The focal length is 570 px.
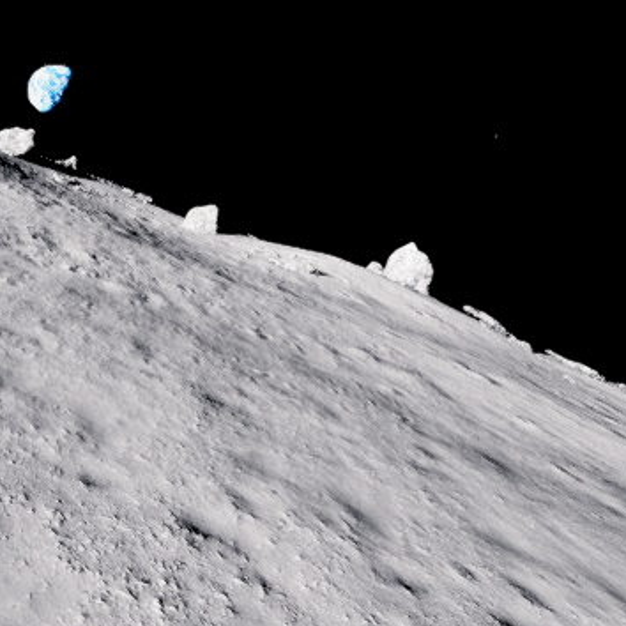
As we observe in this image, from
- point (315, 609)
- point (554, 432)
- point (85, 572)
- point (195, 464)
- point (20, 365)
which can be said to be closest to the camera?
point (85, 572)

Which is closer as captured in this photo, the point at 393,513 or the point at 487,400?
the point at 393,513

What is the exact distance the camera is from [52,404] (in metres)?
8.01

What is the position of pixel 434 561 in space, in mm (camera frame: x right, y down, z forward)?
(1595, 3385, 8152)

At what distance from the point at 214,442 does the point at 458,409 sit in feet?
32.1

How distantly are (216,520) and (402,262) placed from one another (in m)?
35.0

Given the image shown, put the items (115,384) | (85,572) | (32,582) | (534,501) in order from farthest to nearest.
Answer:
(534,501) → (115,384) → (85,572) → (32,582)

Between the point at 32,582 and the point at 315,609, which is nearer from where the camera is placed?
the point at 32,582

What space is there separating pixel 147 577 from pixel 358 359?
13267mm

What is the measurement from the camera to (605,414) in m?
27.0

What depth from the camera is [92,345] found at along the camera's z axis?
1091cm

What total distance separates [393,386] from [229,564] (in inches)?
433

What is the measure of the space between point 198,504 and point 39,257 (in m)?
11.9

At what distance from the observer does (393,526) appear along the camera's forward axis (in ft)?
28.5

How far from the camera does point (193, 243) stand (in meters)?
35.5

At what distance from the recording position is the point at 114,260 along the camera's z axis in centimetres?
1927

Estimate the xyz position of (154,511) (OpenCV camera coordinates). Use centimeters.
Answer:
(-189, 235, 657)

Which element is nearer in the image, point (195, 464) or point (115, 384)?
point (195, 464)

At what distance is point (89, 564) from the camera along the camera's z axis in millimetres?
5312

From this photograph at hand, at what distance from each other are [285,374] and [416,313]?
2054cm

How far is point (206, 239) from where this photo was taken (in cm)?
3934

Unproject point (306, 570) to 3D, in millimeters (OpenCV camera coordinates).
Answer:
(-110, 2990, 6750)

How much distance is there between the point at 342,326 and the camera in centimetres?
2347
